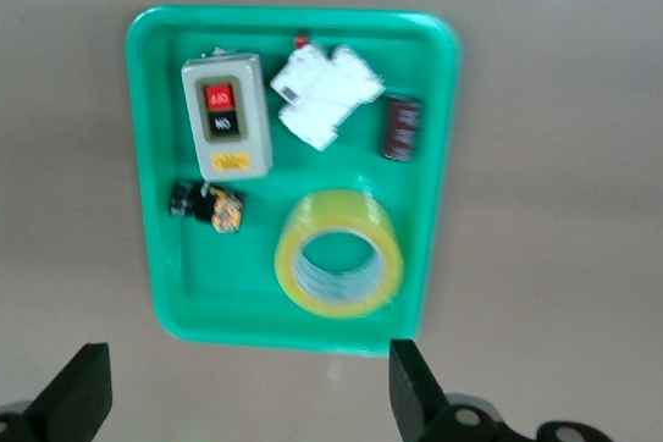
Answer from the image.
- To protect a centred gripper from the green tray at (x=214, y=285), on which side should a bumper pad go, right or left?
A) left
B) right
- A
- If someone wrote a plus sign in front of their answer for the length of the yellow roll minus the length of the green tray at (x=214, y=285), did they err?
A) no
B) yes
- B
